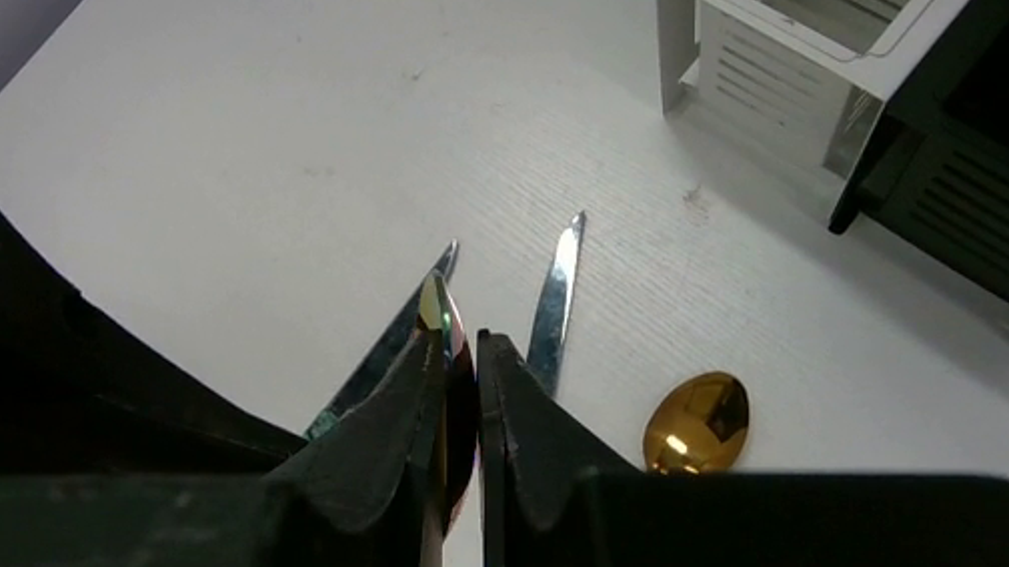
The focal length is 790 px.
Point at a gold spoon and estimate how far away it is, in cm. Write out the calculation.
Location: (697, 431)
Edge pixels: (649, 423), (747, 423)
Size in the image = 747 - 649 = 98 px
Actual size ≈ 4.7 cm
Distance = focal length · actual size / size in the image = 790 · 4.7 / 98 = 37.9 cm
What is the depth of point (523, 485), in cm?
7.6
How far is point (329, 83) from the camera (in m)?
0.522
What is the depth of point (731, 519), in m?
0.033
